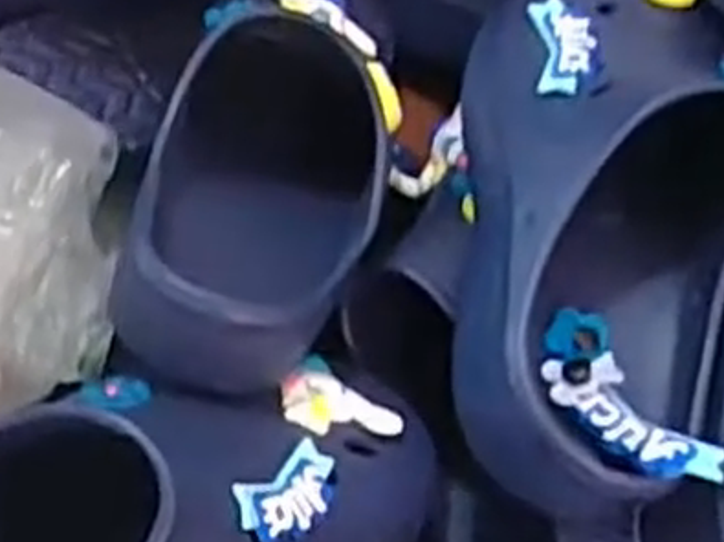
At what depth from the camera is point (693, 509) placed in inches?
18.24

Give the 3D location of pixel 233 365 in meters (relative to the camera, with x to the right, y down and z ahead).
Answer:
(-0.048, 0.034, 0.451)

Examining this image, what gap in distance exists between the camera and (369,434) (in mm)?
467

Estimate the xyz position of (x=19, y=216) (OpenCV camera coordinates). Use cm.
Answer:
(-10.3, -1.6, 35.8)

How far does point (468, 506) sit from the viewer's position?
1.819 ft

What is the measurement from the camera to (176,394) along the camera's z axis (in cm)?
45.8

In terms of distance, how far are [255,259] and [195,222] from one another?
1.21 inches

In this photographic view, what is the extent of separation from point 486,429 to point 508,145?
113mm

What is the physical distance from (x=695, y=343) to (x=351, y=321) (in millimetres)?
138

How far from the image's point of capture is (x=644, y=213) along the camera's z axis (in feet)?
1.761

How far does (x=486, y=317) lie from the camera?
0.465 metres

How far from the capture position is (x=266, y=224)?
51.0cm

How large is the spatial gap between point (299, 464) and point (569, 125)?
169 millimetres

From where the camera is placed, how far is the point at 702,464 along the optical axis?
0.444 meters

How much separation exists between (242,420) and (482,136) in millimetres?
156

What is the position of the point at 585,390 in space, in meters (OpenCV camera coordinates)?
(0.078, 0.042, 0.464)

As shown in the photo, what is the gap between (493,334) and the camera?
45.9 cm
